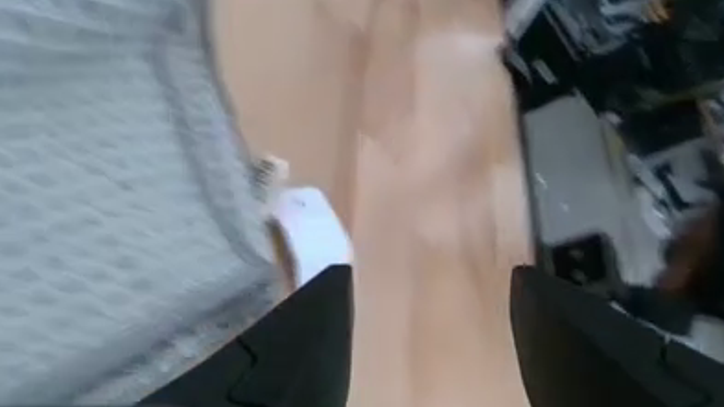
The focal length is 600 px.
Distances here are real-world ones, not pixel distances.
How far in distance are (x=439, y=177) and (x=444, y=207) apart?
2.0cm

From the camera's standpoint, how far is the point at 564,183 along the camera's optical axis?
3.257m

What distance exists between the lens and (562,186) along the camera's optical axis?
3227 mm

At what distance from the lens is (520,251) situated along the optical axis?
1.383 ft

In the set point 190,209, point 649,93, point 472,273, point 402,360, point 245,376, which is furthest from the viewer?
point 649,93

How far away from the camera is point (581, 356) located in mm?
76

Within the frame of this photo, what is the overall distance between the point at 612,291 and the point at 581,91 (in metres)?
0.495

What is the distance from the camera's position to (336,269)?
0.106 m

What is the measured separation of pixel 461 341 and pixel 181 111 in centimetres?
18.7

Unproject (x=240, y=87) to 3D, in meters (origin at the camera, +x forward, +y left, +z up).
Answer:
(0.246, 0.050, 0.048)

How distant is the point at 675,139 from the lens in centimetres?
503.1

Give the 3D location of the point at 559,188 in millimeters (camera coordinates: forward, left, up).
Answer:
(3151, -1054, 78)

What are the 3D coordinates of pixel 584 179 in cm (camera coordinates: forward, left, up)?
(363.1, -137.7, 14.7)

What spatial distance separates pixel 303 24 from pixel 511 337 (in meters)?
0.215

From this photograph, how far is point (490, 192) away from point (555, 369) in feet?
1.115

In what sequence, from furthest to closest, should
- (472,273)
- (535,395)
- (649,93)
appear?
1. (649,93)
2. (472,273)
3. (535,395)

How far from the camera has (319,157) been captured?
0.893 feet

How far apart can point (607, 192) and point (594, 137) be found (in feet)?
1.704

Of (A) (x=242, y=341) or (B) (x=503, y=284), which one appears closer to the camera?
(A) (x=242, y=341)

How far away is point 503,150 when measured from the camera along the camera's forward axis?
47.3 centimetres

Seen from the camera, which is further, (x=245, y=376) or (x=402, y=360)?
(x=402, y=360)

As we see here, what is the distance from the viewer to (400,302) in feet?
0.917

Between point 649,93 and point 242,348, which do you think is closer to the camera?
point 242,348
